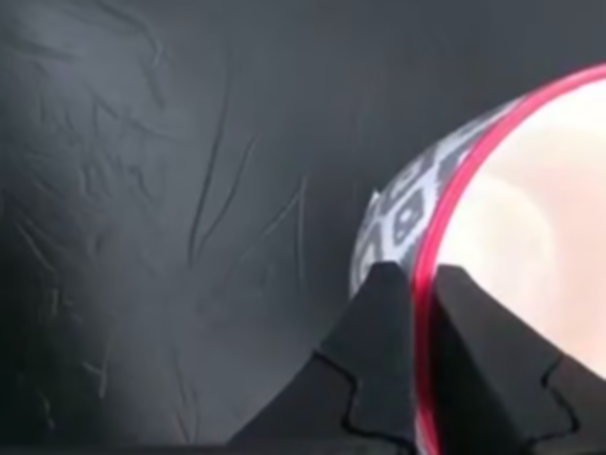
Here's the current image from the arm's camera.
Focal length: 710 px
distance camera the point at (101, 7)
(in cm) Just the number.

22.3

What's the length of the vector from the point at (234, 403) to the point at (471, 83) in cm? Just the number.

12.1

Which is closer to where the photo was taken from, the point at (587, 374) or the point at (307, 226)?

point at (587, 374)

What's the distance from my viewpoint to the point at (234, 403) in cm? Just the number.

22.0

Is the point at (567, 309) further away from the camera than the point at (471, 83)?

nope

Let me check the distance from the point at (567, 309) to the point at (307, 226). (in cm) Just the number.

8.7

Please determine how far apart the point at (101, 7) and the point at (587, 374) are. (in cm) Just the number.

19.8

